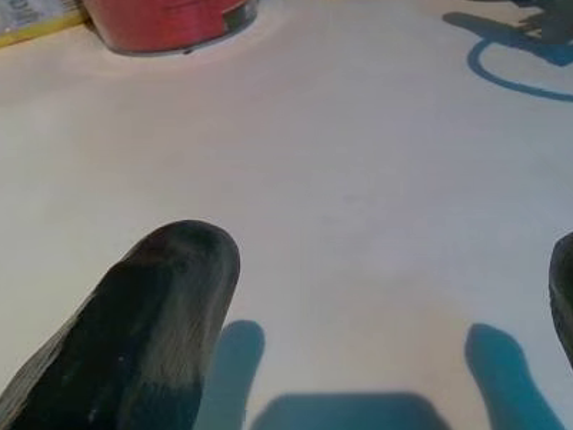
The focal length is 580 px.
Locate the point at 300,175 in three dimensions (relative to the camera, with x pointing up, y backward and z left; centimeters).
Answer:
(1.5, -22.7, -0.6)

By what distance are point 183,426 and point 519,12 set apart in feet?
1.033

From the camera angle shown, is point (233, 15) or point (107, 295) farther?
point (233, 15)

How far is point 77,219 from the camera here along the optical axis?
0.754 ft

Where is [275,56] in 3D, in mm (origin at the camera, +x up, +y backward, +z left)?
(89, -329, 6)

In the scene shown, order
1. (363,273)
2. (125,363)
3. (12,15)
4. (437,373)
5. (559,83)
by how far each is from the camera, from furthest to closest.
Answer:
(12,15)
(559,83)
(363,273)
(437,373)
(125,363)

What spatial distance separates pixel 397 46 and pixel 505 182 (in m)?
0.137

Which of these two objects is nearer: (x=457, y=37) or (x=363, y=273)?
(x=363, y=273)

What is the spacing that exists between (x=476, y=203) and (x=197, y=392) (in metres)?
0.132

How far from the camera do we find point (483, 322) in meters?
0.154

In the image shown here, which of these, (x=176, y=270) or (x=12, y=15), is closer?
(x=176, y=270)

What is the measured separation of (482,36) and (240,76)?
0.429 ft

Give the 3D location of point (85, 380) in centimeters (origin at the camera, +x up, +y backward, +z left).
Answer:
(-1.8, -6.5, 2.1)

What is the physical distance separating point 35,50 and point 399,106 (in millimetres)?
270

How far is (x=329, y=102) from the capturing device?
27.3 cm

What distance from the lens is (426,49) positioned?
0.302 metres

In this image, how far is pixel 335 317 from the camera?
0.165 m

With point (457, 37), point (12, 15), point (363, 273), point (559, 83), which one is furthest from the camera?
point (12, 15)

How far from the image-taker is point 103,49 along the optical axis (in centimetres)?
38.6

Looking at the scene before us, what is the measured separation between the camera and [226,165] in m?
0.243

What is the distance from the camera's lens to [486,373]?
0.463 ft

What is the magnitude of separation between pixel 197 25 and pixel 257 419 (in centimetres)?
27.0

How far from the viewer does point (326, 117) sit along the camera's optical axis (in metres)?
0.260
